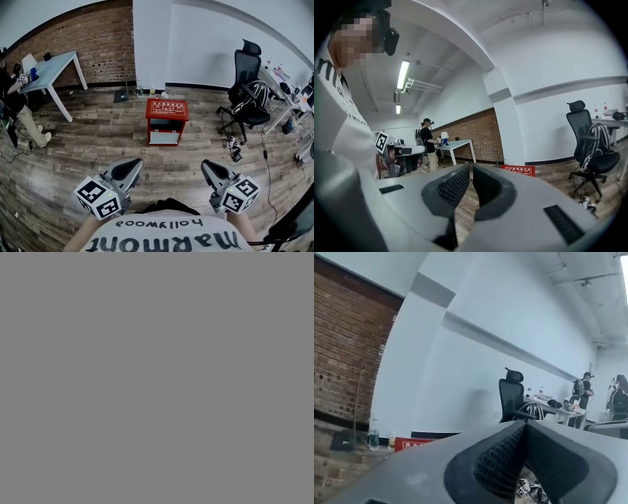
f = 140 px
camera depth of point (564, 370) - 2.79 m
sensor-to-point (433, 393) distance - 1.74 m
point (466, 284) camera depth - 1.45 m
